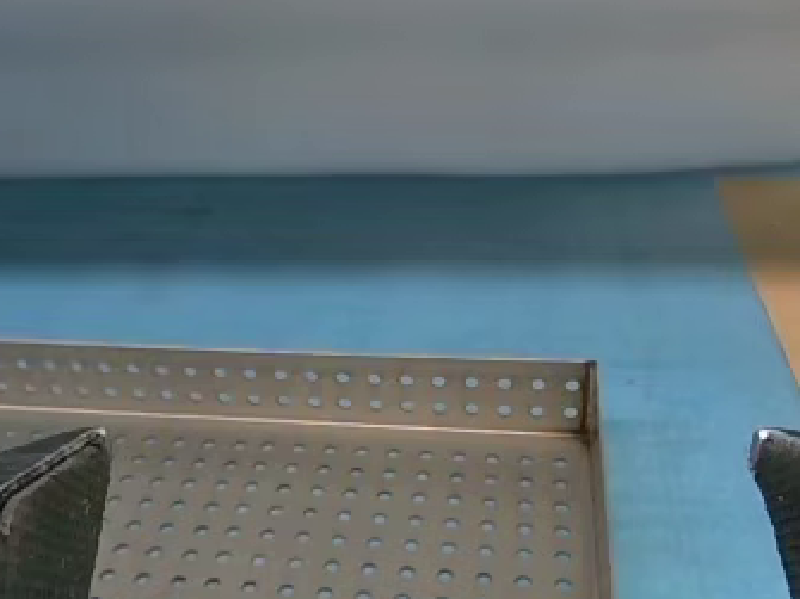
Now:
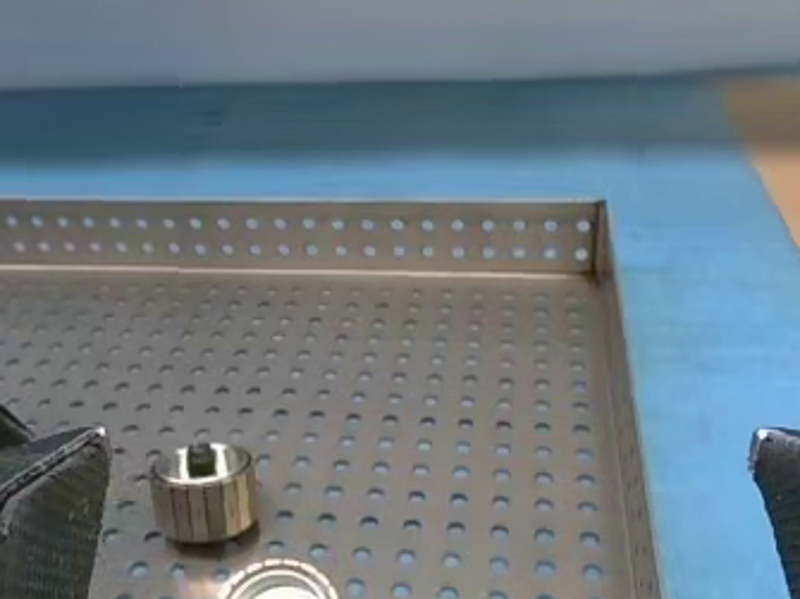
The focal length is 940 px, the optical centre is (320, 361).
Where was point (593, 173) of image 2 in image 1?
[584, 296]
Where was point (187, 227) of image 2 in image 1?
[153, 374]
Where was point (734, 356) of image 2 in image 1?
[732, 548]
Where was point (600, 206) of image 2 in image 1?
[590, 366]
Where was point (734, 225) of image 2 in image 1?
[734, 370]
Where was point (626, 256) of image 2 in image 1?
[618, 411]
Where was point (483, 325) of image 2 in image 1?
[462, 497]
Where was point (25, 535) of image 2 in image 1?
on the gripper
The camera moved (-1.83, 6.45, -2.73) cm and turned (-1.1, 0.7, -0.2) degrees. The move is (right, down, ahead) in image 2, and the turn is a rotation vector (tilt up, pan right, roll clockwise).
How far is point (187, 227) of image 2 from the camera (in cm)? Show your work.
Same point in image 1: (153, 374)
Lens distortion: small
With the camera's turn undone = (153, 374) rotated by (1.1, -0.7, 0.2) degrees = (141, 355)
Shift in y = 355 - 227 = 128 px
Pixels from centre = 355 - 361 = -6 px
Depth = (focal length * move down - pixels from centre * move ahead) / shift = (940 * 6.45 - (-6) * (-2.73)) / 128 = (6063 - 16.38) / 128 = 6046.62 / 128 = 47.2 cm
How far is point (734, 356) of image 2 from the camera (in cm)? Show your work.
Same point in image 1: (732, 548)
Lens distortion: small
With the camera's turn undone = (732, 548) rotated by (1.1, -0.7, 0.2) degrees = (716, 530)
Shift in y = 530 - 356 = 174 px
Pixels from centre = 530 - 361 = 169 px
Depth = (focal length * move down - pixels from centre * move ahead) / shift = (940 * 6.45 - 169 * (-2.73)) / 174 = (6063 - (-461.37)) / 174 = 6524.37 / 174 = 37.5 cm
